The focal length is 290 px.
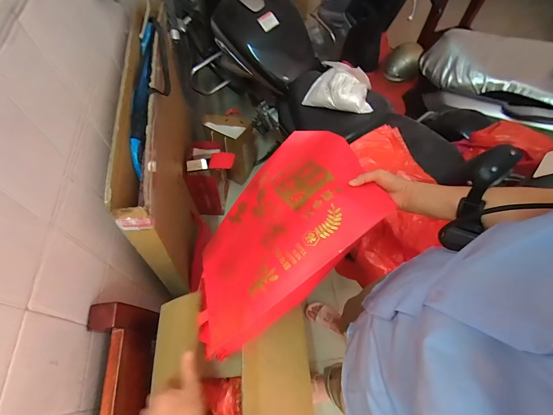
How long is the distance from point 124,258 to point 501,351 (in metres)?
0.825

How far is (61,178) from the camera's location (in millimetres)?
572

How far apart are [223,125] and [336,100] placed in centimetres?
69.5

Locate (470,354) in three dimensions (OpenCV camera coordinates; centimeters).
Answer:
(14.0, 10.5, 20.7)

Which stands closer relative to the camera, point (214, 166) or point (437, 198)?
point (437, 198)

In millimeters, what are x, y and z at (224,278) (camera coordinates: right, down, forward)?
(-110, 149, 600)

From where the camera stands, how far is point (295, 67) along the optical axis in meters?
1.281

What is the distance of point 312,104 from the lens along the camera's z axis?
1.135 meters

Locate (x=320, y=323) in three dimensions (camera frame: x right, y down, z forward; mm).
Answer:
(205, 540, 1335)

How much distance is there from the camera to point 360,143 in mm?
899

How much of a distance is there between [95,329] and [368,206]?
2.016 feet

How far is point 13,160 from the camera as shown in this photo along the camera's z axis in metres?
0.457

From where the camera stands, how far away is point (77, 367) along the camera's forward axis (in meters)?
0.556

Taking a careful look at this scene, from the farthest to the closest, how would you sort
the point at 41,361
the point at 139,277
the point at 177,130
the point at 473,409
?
the point at 177,130 → the point at 139,277 → the point at 41,361 → the point at 473,409

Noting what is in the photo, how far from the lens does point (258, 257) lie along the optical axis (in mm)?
568

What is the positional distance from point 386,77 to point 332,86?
0.954 meters

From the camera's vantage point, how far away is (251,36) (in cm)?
118.1

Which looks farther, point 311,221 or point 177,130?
point 177,130

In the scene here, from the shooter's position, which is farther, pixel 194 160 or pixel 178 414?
pixel 194 160

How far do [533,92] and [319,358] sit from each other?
1.384 metres

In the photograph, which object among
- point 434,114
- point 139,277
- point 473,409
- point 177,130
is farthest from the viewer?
point 177,130

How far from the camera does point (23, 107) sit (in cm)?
49.2

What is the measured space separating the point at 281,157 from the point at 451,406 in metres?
0.568
